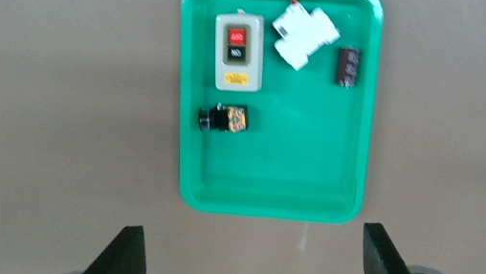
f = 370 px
**Please tell me the depth of the green tray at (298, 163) as seen from the camera.**
54.9 cm.

**Could you tell me how far to the left or right the green tray is from the fingers?**
Right 3.8 cm.

